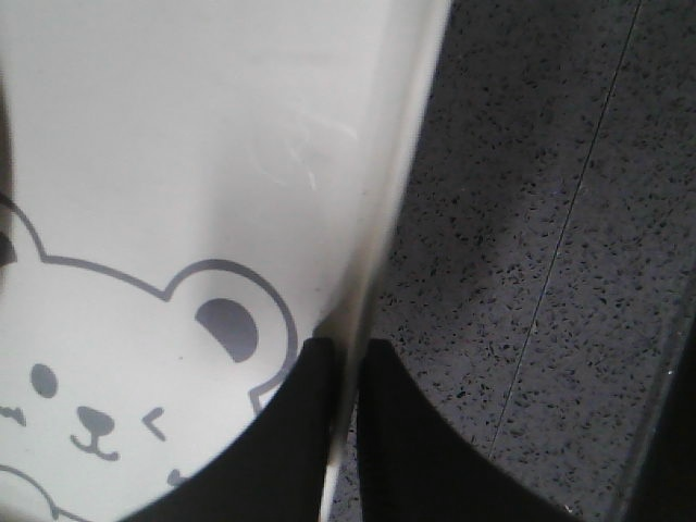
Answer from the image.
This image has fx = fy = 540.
How far into the scene is the spot at pixel (595, 310), counting from the camera?
23.9 cm

How far do you reckon the spot at pixel (328, 225) is from the spot at pixel (532, 263)?
14.9 cm

Camera-wise, the spot at pixel (328, 225) or the spot at pixel (532, 263), which is closer?
The spot at pixel (328, 225)

Okay, the spot at pixel (500, 485) versus the spot at pixel (402, 244): which one's closer to the camera?
The spot at pixel (500, 485)

At what distance from the camera does the spot at pixel (49, 406) appear?
15.4 cm

